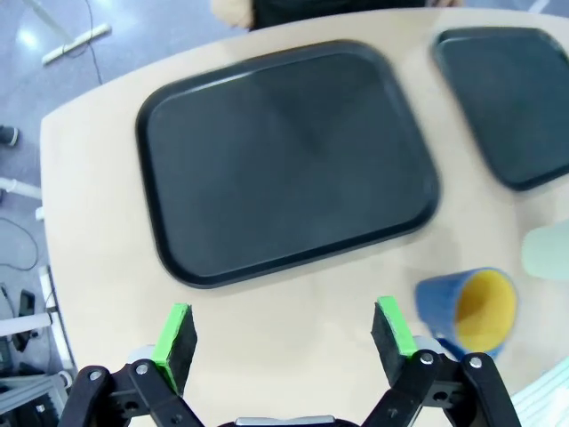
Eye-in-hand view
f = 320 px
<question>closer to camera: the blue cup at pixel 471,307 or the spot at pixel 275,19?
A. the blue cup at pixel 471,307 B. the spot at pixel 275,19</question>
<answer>A.</answer>
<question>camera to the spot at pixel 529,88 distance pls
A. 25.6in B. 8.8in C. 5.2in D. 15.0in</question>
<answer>D.</answer>
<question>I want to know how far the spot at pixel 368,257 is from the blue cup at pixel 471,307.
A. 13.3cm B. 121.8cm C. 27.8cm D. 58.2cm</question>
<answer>A.</answer>
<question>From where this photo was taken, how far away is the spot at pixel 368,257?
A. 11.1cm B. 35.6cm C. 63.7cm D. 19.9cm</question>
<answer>B.</answer>
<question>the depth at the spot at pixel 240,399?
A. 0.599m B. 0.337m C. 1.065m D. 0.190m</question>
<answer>B.</answer>
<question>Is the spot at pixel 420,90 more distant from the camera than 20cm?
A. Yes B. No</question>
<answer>A.</answer>
